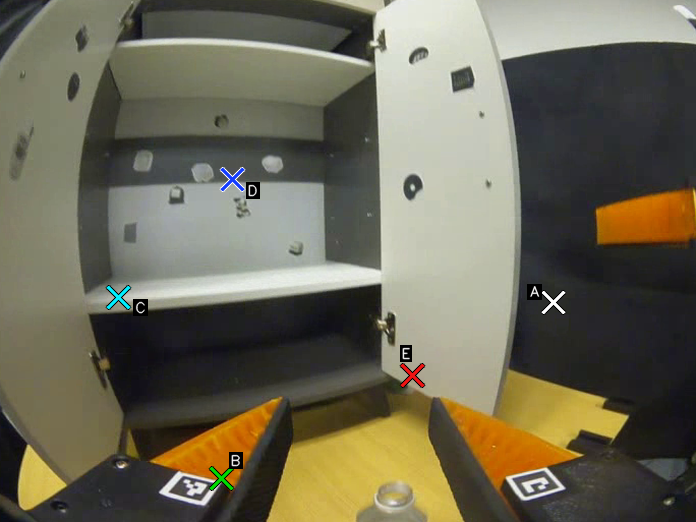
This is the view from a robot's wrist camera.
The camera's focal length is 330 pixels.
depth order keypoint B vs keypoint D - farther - Keypoint D
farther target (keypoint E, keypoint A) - Keypoint A
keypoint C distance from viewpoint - 14.5 in
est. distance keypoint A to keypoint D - 40.6 in
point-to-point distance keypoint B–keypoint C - 15.9 in
